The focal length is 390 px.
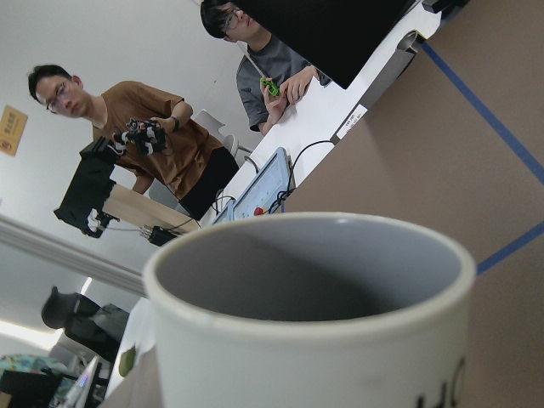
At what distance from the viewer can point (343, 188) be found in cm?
66.1

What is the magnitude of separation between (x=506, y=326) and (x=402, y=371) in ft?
1.057

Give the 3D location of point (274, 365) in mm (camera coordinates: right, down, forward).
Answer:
(0, 29, 71)

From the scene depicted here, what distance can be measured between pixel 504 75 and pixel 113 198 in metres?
1.477

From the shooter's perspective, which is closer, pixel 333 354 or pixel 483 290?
pixel 333 354

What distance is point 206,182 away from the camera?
6.387 feet

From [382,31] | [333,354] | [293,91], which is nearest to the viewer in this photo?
[333,354]

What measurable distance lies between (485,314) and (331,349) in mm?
346

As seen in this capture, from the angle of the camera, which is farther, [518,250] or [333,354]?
[518,250]

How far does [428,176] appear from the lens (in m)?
0.498

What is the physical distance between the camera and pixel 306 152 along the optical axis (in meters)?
1.121

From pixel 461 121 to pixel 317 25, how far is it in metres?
0.321

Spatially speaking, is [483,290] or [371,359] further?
[483,290]

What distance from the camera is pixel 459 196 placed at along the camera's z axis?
44.2 centimetres

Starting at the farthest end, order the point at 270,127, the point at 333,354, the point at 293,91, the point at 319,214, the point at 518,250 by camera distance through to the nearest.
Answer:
the point at 270,127 → the point at 293,91 → the point at 518,250 → the point at 319,214 → the point at 333,354

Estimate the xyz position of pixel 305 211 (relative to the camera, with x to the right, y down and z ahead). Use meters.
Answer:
(0.061, 0.016, 0.742)

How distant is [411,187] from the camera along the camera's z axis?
51.7 centimetres

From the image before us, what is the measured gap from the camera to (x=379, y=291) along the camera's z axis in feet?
0.447

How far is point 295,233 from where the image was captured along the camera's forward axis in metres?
0.144

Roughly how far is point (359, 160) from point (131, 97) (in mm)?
1598

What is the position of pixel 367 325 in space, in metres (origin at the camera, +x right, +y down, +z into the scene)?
(0.017, 0.022, 0.071)

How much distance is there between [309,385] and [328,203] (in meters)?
0.619

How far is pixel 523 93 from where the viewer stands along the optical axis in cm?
43.1
